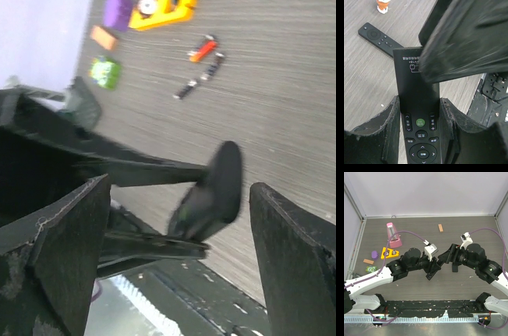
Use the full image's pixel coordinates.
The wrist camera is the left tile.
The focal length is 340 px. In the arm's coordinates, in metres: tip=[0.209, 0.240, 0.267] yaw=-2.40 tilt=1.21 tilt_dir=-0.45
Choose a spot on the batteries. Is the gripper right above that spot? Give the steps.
Batteries: pixel (204, 48)
Spot straight below the gripper: (209, 190)
Gap right in the picture ≈ -0.179 m
Gap up in the picture ≈ 0.212 m
Picture right, in the arm's axes = (cos(yaw), sin(yaw)) = (cos(-2.40), sin(-2.40)) = (-0.737, -0.675)
Picture up, in the arm's axes = (-sin(yaw), cos(yaw)) = (0.675, -0.737)
Move = gap right * picture right + gap up * picture up = -0.179 * (-0.737, -0.675) + 0.212 * (0.675, -0.737) = (0.275, -0.035) m
Goal = tip + move = (0.209, 0.240) + (0.275, -0.035) = (0.484, 0.205) m
Length of the move = sqrt(0.275^2 + (-0.035)^2) = 0.277 m
Lined up (within 0.02 m)? 0.277 >= 0.02, so no
